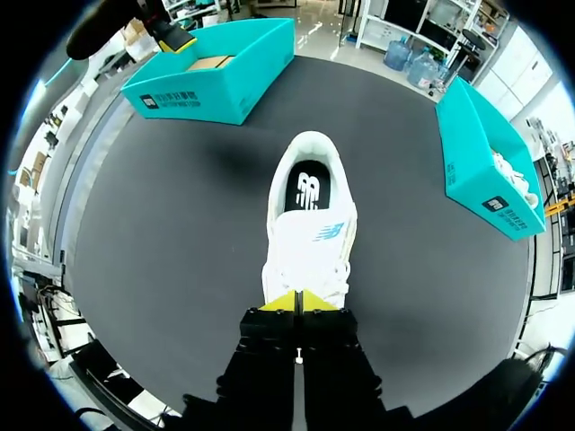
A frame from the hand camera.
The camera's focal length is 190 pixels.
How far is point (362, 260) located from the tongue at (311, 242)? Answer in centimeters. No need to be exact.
15 cm
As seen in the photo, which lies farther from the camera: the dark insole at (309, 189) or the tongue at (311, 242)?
the dark insole
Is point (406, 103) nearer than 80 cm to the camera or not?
yes
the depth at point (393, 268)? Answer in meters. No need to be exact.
0.27 m
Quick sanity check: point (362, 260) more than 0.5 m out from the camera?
no
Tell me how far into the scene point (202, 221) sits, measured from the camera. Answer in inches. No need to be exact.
11 in
